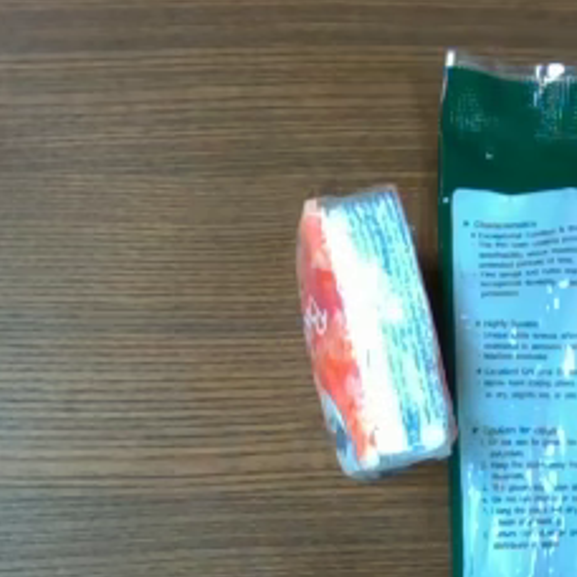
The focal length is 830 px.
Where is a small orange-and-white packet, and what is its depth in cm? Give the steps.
Location: (370, 332)
Endpoints: (340, 195), (399, 470)
Size in pixels = √((399 − 340)² + (470 − 195)²) = 281 px
True size ≈ 7.3 cm
Depth = focal length × true size ÷ size in pixels = 830 × 7.3 ÷ 281 = 21.6 cm
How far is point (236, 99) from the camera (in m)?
0.267
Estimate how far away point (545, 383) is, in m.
0.255
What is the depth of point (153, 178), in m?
0.262
